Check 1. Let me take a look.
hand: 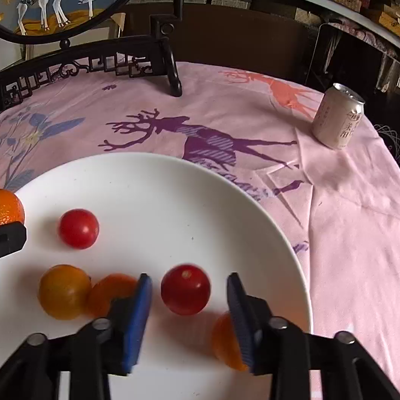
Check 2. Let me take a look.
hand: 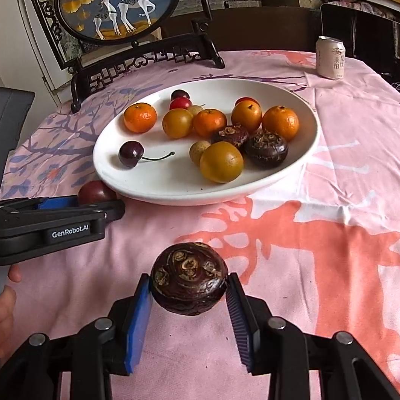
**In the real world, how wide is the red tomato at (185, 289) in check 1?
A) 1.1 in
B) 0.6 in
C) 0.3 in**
A) 1.1 in

